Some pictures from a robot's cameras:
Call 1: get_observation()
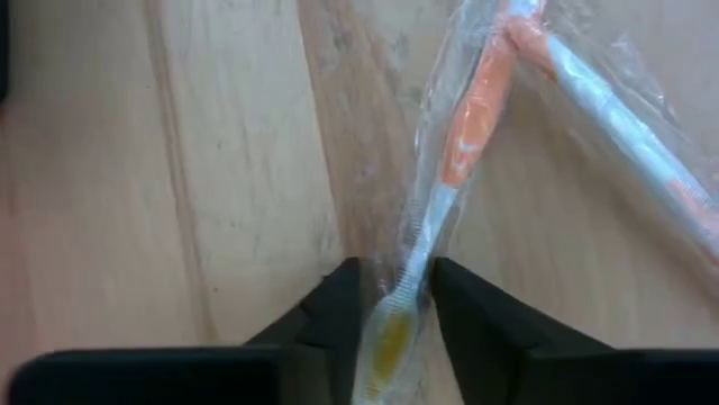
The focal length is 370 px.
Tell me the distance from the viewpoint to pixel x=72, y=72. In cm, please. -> 10.2 cm
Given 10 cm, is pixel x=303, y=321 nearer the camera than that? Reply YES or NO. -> YES
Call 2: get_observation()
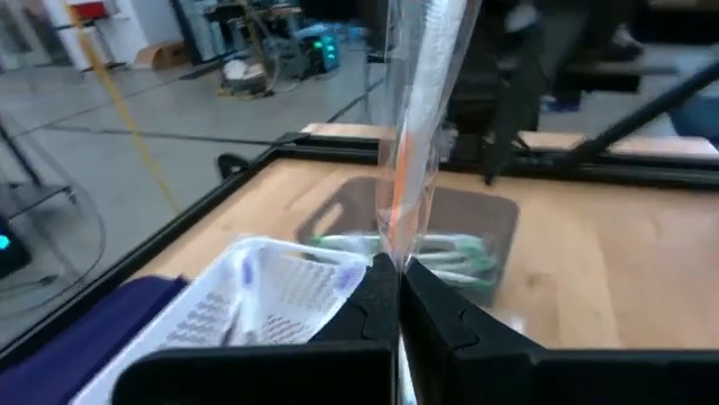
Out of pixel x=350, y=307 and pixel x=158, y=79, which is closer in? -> pixel x=350, y=307
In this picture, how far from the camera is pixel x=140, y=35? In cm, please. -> 571.9 cm
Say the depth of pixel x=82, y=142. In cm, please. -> 356.2 cm
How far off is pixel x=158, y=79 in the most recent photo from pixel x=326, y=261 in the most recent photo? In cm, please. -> 633.8 cm
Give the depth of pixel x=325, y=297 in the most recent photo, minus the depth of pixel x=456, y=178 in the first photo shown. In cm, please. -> 25.0 cm
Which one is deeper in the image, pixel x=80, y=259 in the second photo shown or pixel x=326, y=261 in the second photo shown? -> pixel x=80, y=259 in the second photo shown
